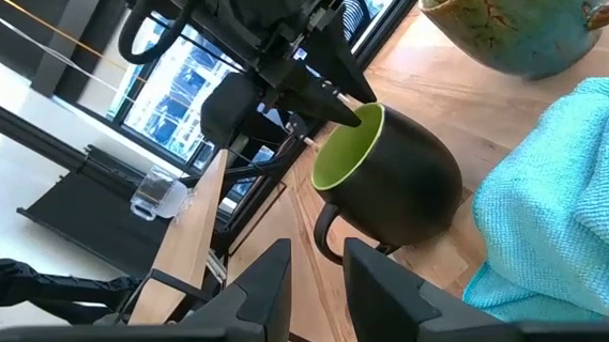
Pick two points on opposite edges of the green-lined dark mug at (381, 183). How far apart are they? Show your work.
Physical size ≈ 12.3 cm
Edge pixels: (365, 105), (396, 248)
Size in pixels = √((396 - 365)² + (248 - 105)²) = 146 px
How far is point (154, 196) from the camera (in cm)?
58.4
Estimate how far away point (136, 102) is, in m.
3.393
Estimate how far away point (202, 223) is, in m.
0.400
